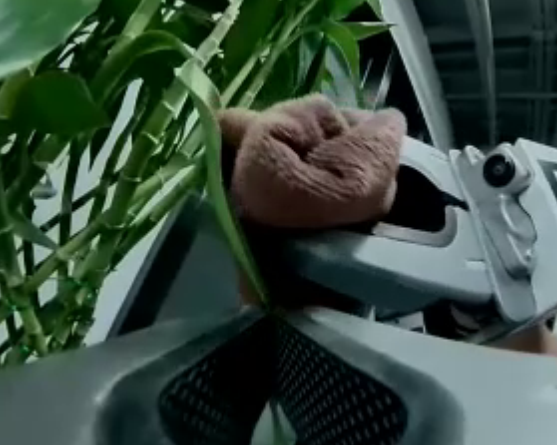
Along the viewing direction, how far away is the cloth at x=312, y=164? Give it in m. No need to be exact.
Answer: approximately 0.08m
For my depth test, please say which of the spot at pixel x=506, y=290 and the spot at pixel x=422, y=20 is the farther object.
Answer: the spot at pixel x=422, y=20
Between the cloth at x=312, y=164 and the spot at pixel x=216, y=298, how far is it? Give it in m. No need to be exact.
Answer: approximately 0.92m
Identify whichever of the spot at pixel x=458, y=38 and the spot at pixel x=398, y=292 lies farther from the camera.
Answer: the spot at pixel x=458, y=38
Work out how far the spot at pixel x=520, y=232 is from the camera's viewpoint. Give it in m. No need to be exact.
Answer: approximately 0.13m
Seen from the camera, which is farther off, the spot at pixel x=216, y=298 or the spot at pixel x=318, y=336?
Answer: the spot at pixel x=216, y=298
